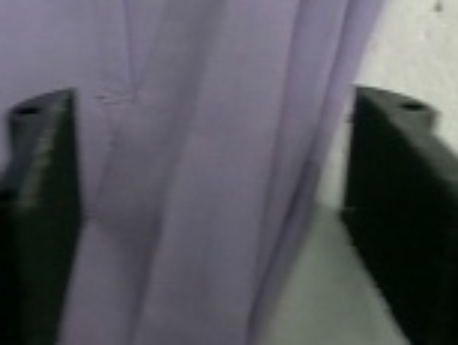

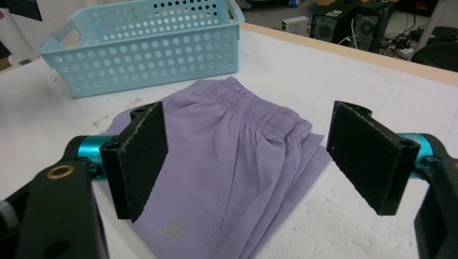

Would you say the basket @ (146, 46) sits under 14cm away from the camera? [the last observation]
no

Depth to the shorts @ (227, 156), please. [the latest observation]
Estimated at 24.4cm.

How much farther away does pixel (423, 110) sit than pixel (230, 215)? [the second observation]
by 7.6cm

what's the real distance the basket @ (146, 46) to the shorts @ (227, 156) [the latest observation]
Close to 20.9cm.

